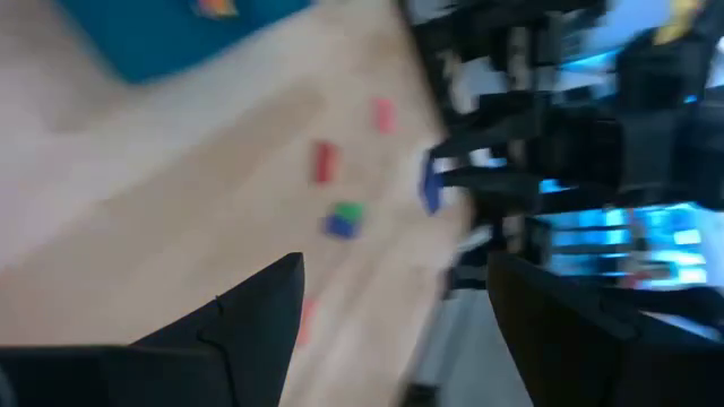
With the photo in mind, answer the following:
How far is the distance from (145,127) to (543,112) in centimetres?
28.5

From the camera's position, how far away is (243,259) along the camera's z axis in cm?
32.5

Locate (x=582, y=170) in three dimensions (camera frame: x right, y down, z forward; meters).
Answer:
(0.156, -0.026, 0.261)

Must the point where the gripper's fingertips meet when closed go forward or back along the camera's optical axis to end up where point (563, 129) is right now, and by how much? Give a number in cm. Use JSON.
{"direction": "forward", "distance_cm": 15.1}

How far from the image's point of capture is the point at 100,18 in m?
0.246

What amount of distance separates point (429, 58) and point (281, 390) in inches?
25.37

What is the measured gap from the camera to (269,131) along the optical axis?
0.361 metres

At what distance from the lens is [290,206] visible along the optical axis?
0.375 metres

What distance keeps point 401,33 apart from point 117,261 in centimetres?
52.1

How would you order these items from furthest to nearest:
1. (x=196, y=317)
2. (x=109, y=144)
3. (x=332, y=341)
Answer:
1. (x=332, y=341)
2. (x=109, y=144)
3. (x=196, y=317)

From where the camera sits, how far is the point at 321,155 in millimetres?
419

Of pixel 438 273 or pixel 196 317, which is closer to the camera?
pixel 196 317

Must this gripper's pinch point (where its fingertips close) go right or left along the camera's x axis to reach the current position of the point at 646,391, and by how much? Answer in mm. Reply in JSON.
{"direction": "right", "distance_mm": 32}

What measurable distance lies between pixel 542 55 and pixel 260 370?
0.276 metres

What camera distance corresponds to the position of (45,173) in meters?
0.219

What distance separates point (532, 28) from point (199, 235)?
296mm

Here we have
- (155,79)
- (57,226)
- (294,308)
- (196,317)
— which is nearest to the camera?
(196,317)

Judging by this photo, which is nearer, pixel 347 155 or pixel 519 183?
pixel 519 183

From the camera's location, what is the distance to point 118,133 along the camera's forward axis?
253 mm

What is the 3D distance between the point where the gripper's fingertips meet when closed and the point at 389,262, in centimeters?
40.6

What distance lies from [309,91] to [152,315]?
27.2cm

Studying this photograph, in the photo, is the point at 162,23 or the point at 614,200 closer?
the point at 614,200

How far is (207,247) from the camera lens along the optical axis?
299mm

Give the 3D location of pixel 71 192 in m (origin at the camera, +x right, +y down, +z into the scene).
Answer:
(-0.185, -0.009, 0.229)

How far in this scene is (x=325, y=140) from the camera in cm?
42.4

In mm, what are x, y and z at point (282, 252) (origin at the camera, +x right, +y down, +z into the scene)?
(-82, 45, 362)

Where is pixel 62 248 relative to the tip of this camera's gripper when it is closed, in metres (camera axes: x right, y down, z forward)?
(-0.196, 0.006, 0.113)
